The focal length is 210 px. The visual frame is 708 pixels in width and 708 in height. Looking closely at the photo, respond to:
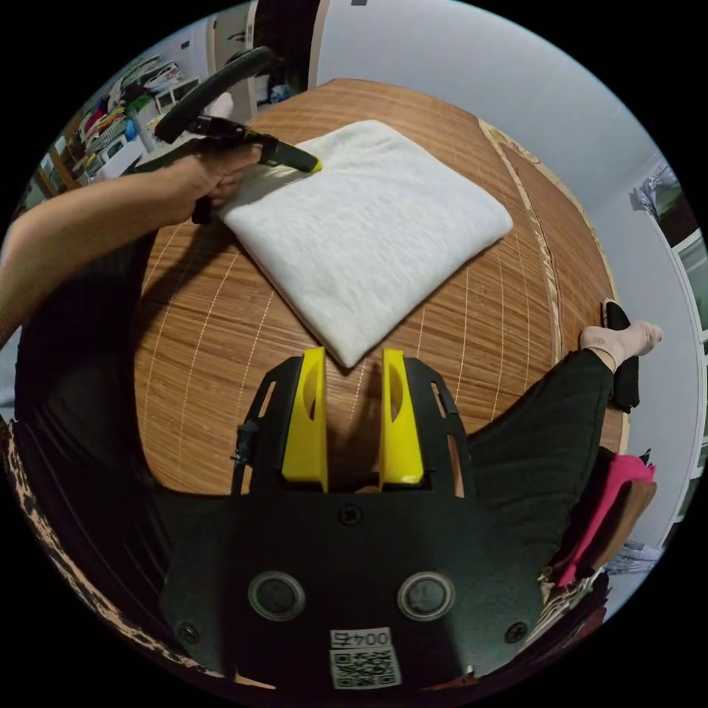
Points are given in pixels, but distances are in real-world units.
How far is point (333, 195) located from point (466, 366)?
0.35 metres

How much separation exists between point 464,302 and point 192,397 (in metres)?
0.47

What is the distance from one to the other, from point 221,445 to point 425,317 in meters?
0.37

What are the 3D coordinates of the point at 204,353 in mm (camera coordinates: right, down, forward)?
(-222, -11, 258)

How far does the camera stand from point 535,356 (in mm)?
336

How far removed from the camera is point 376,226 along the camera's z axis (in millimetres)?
252

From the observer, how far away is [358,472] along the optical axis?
26.7 centimetres

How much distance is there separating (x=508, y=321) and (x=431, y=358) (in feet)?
0.66

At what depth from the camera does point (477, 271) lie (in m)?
0.34

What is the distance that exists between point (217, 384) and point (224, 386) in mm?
11

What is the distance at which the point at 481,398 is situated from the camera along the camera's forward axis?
31.0 centimetres

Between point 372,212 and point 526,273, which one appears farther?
point 526,273

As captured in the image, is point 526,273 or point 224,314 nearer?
point 224,314

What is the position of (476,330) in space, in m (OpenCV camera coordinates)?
(0.216, -0.054, 0.325)

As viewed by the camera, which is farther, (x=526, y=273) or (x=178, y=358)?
(x=526, y=273)

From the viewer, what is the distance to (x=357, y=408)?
279mm

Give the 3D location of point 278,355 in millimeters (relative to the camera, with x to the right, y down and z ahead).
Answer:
(-104, -8, 270)

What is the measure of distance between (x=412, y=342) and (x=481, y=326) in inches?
5.78

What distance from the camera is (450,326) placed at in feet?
1.05

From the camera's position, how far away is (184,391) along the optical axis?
248mm

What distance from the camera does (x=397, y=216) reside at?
0.26 m
